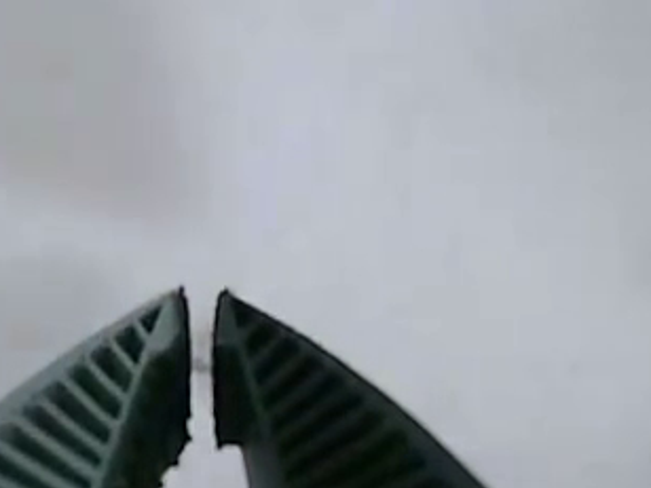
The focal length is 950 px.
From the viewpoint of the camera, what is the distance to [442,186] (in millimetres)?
145

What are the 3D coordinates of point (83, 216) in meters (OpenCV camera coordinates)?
(-0.036, -0.004, 0.141)

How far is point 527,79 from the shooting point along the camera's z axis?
0.465ft

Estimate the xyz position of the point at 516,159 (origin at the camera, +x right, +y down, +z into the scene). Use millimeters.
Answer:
(28, -13, 145)

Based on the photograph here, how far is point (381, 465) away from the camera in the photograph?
96 millimetres

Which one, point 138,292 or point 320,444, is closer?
point 320,444

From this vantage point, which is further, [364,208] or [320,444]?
[364,208]

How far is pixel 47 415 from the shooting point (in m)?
0.099

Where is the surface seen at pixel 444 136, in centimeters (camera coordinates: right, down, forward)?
(1.8, -1.6, 14.3)

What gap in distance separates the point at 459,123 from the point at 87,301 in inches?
2.45

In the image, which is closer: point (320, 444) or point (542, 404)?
point (320, 444)

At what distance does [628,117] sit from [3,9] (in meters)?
0.093

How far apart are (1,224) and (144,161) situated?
24 mm

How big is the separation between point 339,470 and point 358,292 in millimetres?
54

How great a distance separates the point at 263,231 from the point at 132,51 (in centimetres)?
3.3

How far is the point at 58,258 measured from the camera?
5.59 inches

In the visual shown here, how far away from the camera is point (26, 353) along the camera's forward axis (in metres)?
0.146

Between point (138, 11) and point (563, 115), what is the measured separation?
0.064m

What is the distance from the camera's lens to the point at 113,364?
11.1cm

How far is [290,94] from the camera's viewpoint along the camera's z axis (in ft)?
0.455

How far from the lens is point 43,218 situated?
14.0 centimetres
